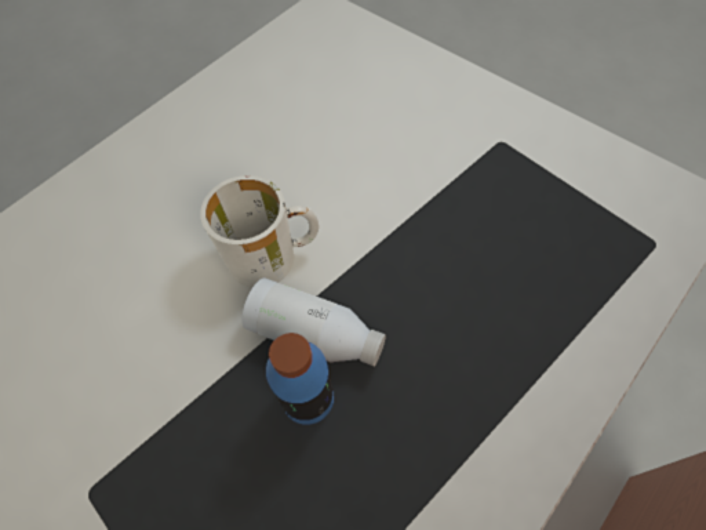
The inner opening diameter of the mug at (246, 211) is 0.068m.
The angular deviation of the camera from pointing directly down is 30 deg.
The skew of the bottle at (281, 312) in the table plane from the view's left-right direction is 23 deg.
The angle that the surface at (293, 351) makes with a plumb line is 90 deg.
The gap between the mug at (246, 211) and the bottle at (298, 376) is 0.097m.
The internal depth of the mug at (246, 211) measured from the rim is 0.082m.
